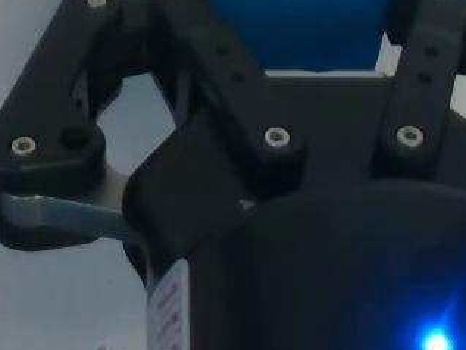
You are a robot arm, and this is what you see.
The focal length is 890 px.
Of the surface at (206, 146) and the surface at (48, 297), the surface at (48, 297) is lower.
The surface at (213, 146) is 13.5 cm above the work surface.
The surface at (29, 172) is 13.2 cm above the work surface.
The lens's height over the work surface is 23.4 cm.
